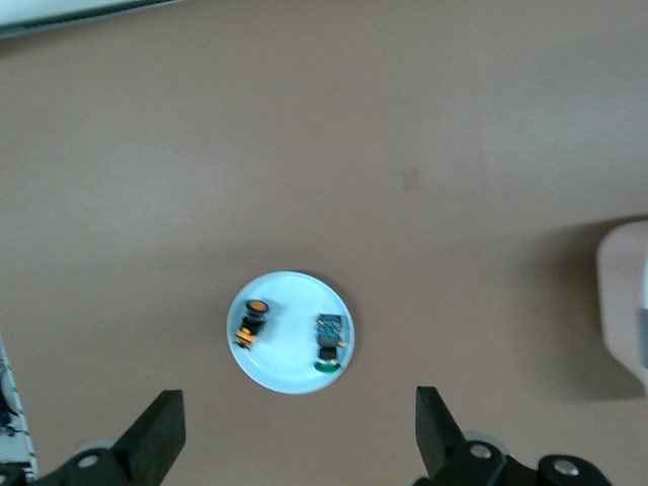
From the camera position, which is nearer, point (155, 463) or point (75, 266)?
point (155, 463)

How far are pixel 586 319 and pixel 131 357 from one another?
0.682 meters

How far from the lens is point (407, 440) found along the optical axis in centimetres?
59.2

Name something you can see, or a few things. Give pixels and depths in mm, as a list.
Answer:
- switch (250, 322): 552 mm
- box (627, 305): 436 mm
- plate (289, 368): 592 mm

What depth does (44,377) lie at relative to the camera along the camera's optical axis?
64.8cm

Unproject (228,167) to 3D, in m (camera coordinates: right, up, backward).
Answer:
(-0.142, 0.114, -0.562)

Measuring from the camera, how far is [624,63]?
48.7 centimetres

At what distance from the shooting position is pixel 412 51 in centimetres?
51.2

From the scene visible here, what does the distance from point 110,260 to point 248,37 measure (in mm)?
389

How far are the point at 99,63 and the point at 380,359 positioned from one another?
593 millimetres

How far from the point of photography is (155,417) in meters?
0.127

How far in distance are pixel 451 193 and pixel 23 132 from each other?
2.097 ft

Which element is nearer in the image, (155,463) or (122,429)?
(155,463)

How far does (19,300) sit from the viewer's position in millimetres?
632

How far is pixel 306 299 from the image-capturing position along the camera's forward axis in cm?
57.4

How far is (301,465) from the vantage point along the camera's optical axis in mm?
618

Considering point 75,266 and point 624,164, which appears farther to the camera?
point 75,266

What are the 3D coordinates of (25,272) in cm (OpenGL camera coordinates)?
(-48.3, -4.1, -62.4)
